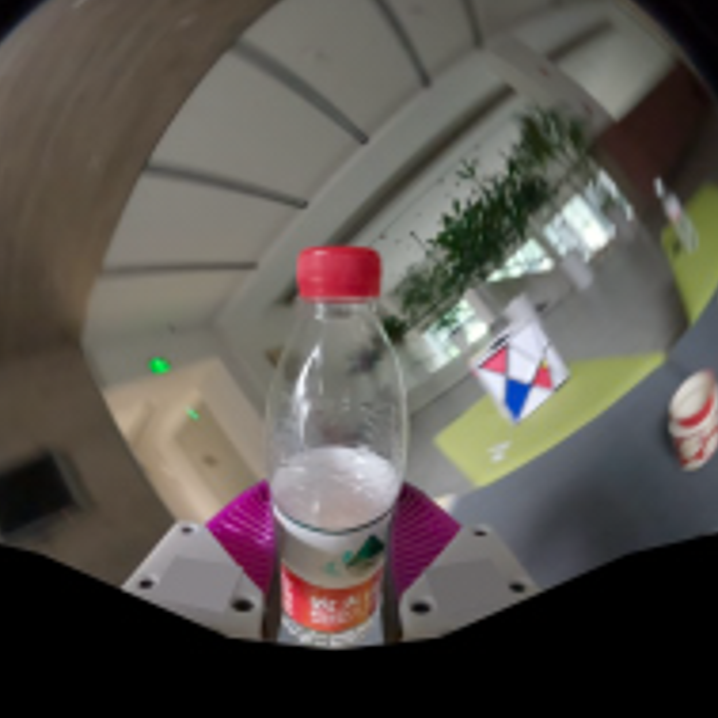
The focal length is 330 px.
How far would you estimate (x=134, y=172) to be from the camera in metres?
1.804

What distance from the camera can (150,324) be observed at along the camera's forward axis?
3.918 m

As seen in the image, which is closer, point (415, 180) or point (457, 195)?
point (415, 180)

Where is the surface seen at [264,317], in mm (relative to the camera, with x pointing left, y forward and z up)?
(1828, 6217, 806)

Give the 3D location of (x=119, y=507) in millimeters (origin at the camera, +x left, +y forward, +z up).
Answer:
(2422, 2484, -1571)

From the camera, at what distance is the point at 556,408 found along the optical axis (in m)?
0.740

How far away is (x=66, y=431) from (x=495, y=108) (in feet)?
26.018

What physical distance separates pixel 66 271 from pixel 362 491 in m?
3.289

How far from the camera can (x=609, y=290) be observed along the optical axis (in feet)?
8.036

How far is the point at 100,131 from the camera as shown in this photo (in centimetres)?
123.0

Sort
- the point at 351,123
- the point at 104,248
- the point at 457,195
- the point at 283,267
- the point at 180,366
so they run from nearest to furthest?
the point at 104,248, the point at 351,123, the point at 180,366, the point at 283,267, the point at 457,195

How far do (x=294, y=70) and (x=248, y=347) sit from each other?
4363 mm

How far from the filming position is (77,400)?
2.692m

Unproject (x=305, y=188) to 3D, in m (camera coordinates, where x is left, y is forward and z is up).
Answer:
(0.643, 3.766, 2.155)

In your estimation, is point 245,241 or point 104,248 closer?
point 104,248

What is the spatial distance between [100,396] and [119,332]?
3.137 feet

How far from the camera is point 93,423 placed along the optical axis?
2.743 meters

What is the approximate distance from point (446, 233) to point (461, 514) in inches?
130.48

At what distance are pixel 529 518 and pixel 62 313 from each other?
3.843m

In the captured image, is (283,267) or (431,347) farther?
(431,347)

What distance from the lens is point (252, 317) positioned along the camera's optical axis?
594.5 cm

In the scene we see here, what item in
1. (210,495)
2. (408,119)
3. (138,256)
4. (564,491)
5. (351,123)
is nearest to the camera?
(564,491)

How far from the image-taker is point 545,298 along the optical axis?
4.625 metres
